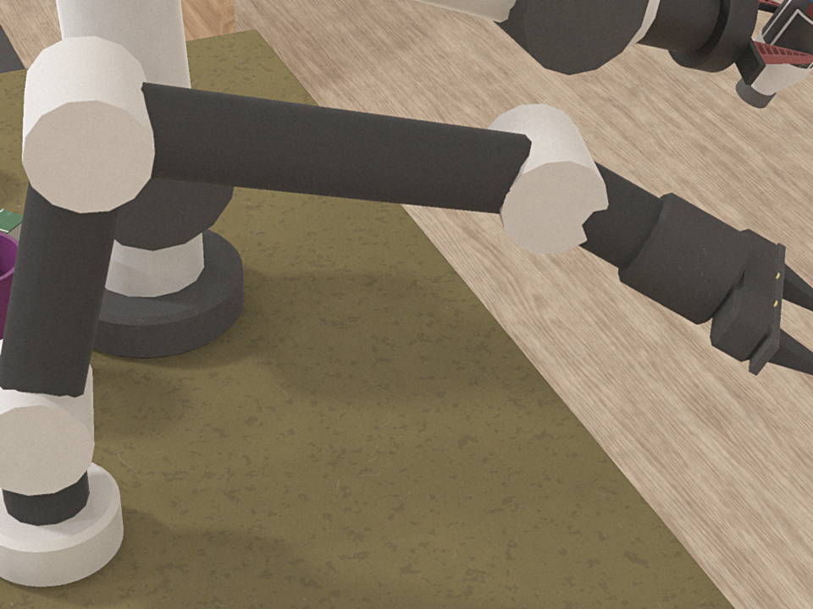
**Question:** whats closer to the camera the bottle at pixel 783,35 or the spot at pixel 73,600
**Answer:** spot at pixel 73,600

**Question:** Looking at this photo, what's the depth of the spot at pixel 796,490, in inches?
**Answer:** 99.1

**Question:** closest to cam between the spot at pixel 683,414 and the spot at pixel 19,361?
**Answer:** spot at pixel 19,361

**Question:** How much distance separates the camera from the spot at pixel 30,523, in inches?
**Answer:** 39.0

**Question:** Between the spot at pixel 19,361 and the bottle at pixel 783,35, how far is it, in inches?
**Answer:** 26.8

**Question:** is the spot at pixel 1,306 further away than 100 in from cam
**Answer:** No

